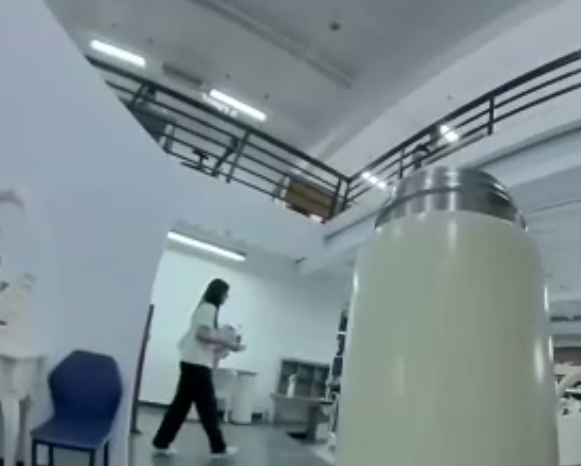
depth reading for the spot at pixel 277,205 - 4.41 m
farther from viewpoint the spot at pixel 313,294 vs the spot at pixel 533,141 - the spot at pixel 313,294
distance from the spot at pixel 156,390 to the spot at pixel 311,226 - 2.96 m
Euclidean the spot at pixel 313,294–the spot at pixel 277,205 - 1.80 m
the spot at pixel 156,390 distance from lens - 4.19 m
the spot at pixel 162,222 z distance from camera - 2.39 m
